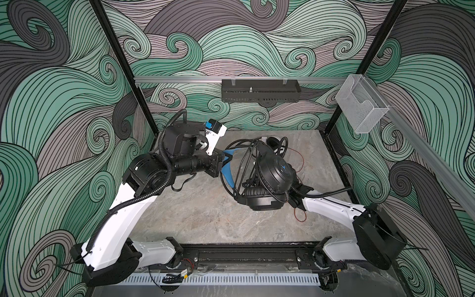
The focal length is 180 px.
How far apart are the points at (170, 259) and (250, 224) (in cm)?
37.4
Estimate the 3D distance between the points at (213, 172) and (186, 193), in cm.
54.3
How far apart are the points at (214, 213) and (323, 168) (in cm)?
68.2
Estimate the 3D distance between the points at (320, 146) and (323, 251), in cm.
70.1
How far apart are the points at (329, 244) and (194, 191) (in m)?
0.648
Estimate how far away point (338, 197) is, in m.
0.948
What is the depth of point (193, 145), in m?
0.406
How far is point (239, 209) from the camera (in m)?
0.895
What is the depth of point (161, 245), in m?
0.588
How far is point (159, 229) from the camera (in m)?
0.831
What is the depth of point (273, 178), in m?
0.390
